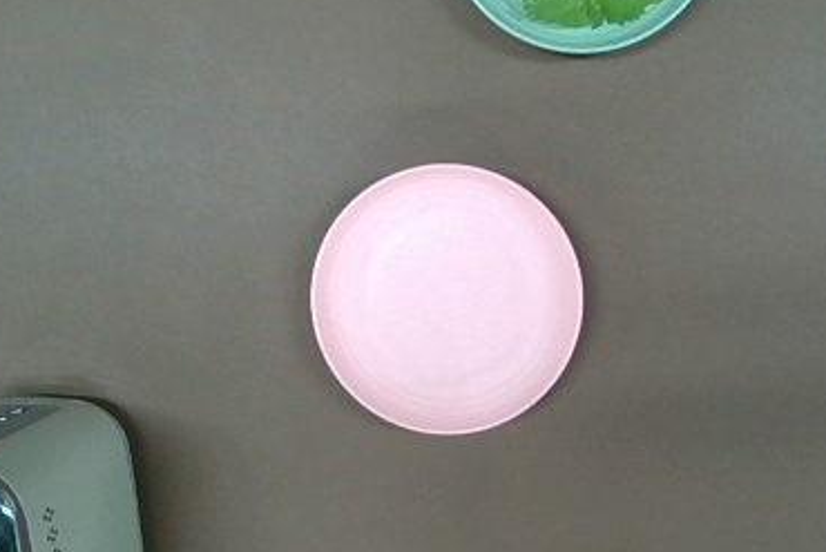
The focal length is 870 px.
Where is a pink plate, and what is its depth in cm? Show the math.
Pixel: (449, 296)
Opposite edges: (311, 299), (581, 299)
Span in the image = 581 − 311 = 270 px
Physical span ≈ 20.0 cm
Depth = focal length × physical span / span in the image = 870 × 20.0 / 270 = 64.4 cm
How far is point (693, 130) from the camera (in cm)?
64.3
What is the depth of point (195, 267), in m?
0.655
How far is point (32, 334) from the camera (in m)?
0.662
